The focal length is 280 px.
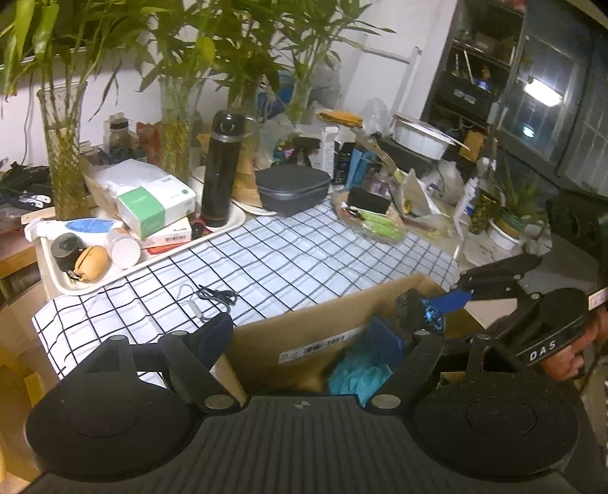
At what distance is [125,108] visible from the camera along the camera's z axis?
76.9 centimetres

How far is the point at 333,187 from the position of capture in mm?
887

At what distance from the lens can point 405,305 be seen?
0.223 metres

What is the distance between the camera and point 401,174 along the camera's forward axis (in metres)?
0.849

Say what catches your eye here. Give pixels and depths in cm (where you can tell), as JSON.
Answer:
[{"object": "teal soft cloth", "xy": [357, 374]}, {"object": "cream tray", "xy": [87, 289], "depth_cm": 34.0}, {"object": "thin cable", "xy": [213, 296]}, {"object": "black flask", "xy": [220, 171], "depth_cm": 51.4}, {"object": "open cardboard box", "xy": [334, 308], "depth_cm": 25.4}, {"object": "checked cloth", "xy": [289, 258], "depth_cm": 55.7}]

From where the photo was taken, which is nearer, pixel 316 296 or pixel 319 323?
pixel 319 323

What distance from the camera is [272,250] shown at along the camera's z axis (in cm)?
56.6

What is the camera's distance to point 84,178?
1.377 feet

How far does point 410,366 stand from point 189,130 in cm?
61.1

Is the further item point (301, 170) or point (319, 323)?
point (301, 170)

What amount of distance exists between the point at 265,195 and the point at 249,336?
1.544 ft

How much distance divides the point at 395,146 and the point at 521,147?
1443 millimetres

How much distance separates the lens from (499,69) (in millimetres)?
923

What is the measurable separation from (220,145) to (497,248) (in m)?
1.567

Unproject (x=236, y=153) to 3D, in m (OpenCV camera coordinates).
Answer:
(-0.125, -0.189, 0.507)

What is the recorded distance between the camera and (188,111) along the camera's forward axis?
505mm

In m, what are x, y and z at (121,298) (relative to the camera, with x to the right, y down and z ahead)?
(-0.280, 0.072, 0.369)

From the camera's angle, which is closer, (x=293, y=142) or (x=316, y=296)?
(x=316, y=296)
